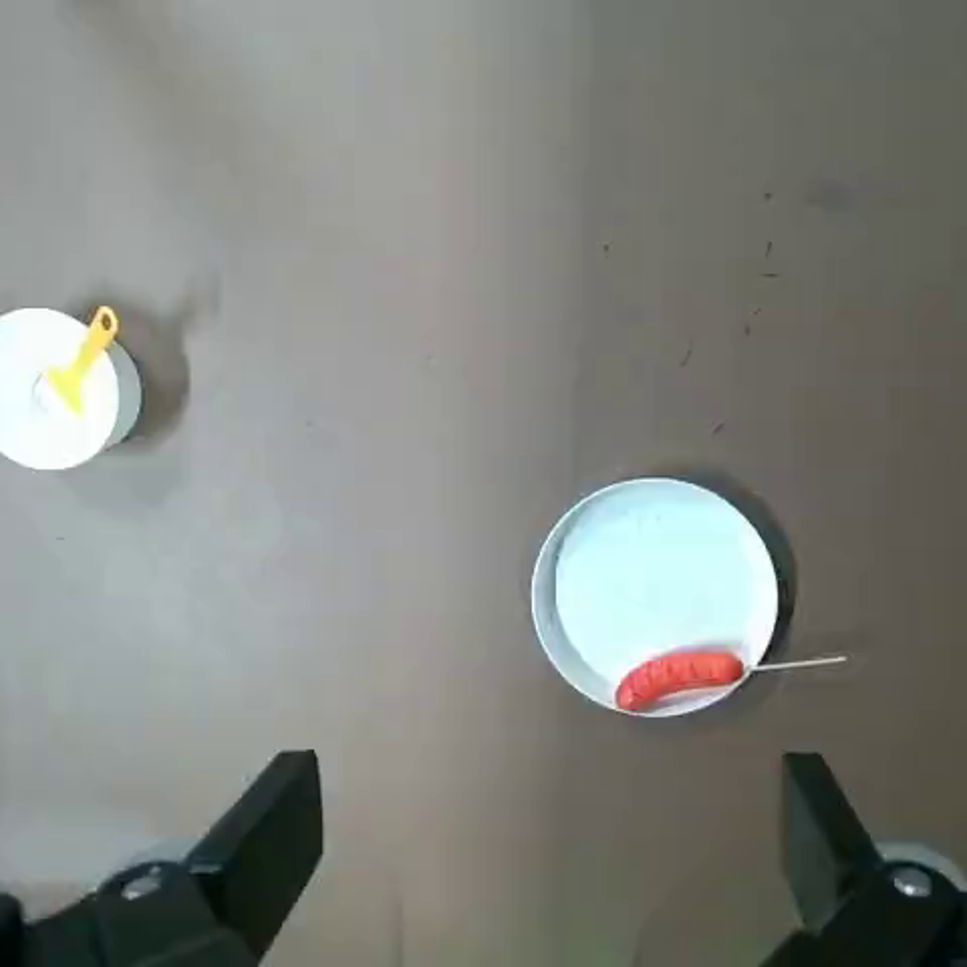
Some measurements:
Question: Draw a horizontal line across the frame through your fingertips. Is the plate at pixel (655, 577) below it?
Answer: No.

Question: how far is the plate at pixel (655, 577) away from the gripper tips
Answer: The plate at pixel (655, 577) is located 44.4 cm from the end effector's fingertips.

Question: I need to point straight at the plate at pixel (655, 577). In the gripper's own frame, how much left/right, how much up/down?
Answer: To line the gripper up with the plate at pixel (655, 577) in its own frame, it should move 5.0 cm right and 6.5 cm down.

